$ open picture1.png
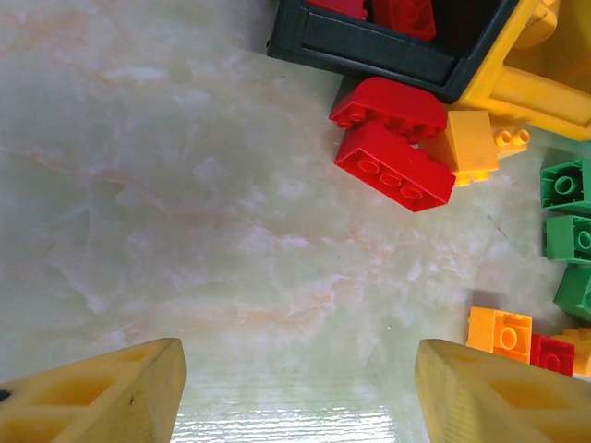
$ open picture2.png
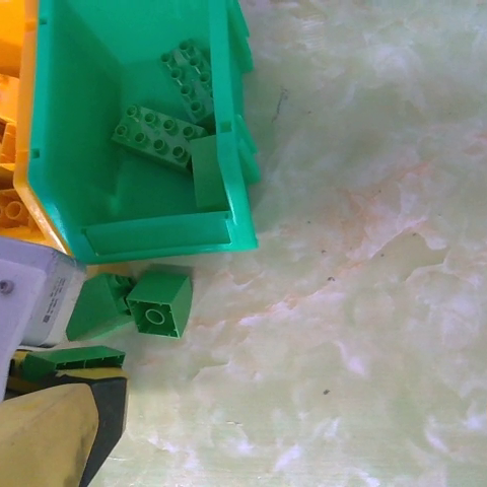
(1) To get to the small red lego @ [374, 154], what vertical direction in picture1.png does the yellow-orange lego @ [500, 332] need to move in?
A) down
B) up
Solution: B
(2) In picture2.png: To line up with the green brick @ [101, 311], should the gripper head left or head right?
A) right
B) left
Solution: B
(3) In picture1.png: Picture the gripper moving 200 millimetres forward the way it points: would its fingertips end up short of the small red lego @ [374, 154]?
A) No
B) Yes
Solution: A
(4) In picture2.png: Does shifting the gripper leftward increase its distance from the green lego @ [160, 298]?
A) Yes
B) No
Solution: B
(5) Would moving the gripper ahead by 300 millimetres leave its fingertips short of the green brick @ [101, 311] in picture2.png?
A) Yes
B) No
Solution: B
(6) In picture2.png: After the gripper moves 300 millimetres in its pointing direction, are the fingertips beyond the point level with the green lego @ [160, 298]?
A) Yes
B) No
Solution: A
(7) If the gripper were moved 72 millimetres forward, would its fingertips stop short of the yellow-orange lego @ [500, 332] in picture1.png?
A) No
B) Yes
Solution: B
